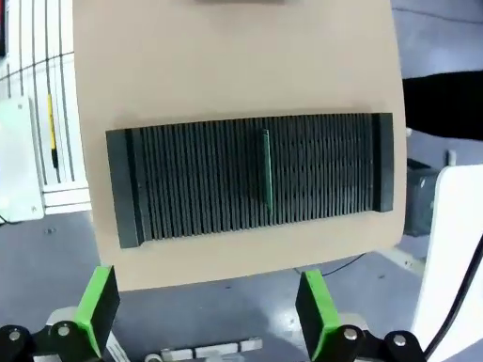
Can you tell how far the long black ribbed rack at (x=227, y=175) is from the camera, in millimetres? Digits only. 522
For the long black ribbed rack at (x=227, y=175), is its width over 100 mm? Yep.
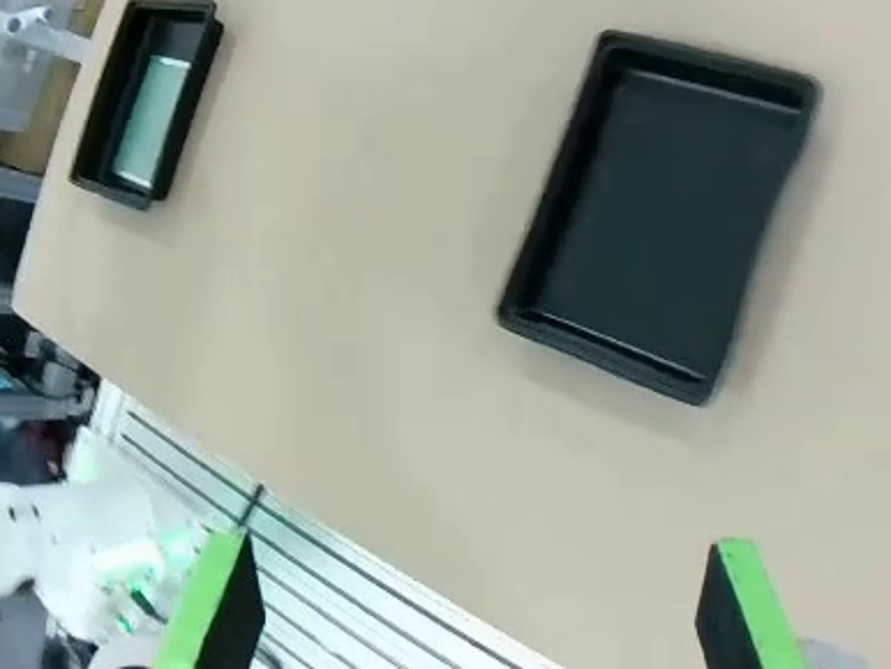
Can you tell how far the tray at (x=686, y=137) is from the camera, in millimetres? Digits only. 468
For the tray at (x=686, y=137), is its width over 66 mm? Yep.
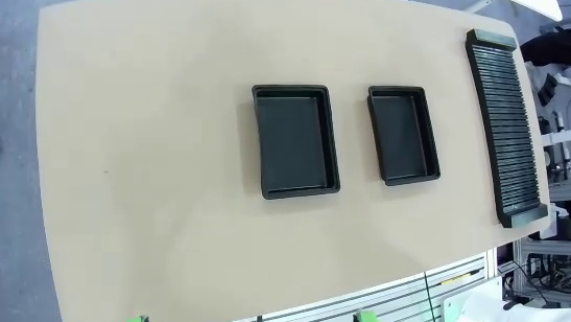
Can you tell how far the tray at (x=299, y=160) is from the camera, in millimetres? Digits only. 645
